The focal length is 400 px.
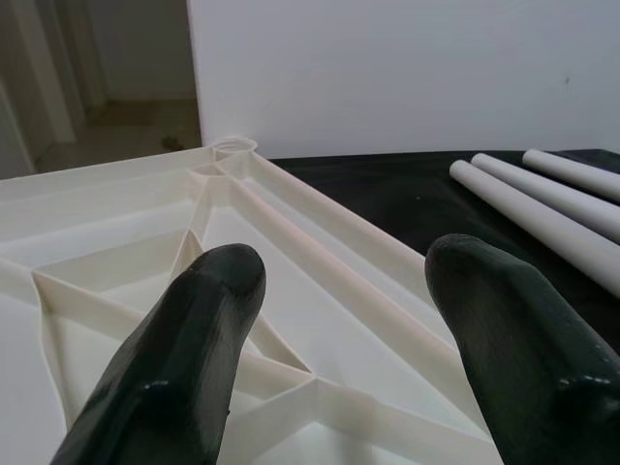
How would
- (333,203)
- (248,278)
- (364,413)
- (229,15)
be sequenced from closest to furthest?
(248,278) < (364,413) < (333,203) < (229,15)

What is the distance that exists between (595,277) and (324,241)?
216 millimetres

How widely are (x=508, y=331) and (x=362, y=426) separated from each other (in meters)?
0.151

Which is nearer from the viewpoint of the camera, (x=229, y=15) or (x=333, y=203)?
(x=333, y=203)

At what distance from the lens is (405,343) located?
9.34 inches

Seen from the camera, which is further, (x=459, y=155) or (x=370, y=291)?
(x=459, y=155)

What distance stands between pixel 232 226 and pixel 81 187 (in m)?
0.153

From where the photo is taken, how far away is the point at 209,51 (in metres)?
0.447

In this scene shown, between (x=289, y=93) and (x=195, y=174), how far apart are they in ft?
0.547

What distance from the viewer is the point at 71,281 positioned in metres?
0.268

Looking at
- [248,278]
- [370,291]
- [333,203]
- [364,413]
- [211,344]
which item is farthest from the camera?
[333,203]

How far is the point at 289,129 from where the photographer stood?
51.6 centimetres

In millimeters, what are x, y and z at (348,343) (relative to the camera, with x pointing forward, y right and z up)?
(246, 21, -71)

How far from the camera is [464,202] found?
44.8 cm

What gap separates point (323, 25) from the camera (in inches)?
18.01

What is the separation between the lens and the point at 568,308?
6.4 cm

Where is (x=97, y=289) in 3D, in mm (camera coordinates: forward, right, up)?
(270, -150, -41)

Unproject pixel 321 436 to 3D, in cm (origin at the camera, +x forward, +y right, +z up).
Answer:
(19.3, 0.3, -10.2)

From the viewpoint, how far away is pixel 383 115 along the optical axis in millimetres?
536

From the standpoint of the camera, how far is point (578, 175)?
1.643ft

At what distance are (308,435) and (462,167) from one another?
39.8cm

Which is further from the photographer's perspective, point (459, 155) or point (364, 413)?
point (459, 155)

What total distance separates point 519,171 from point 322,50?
282 millimetres
